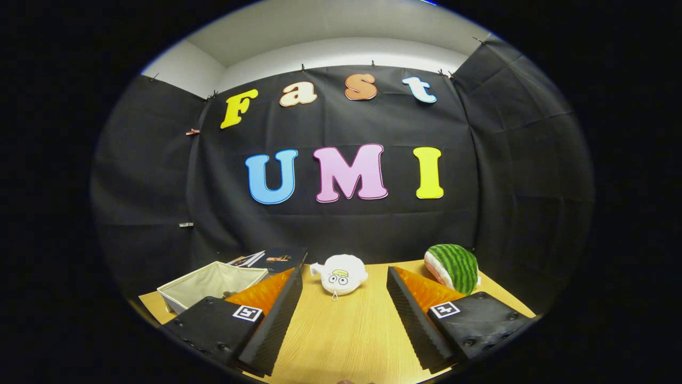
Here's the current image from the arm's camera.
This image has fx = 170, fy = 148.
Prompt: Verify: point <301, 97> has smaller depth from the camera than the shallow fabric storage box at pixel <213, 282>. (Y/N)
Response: N

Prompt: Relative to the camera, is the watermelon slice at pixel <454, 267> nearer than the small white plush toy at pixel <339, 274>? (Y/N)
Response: Y

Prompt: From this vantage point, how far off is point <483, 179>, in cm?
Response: 76.4 cm

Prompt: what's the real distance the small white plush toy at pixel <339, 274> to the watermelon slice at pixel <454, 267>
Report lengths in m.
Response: 0.339 m

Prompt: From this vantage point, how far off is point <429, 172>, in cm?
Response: 82.4 cm

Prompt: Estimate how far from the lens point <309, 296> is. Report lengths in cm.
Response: 46.1 cm

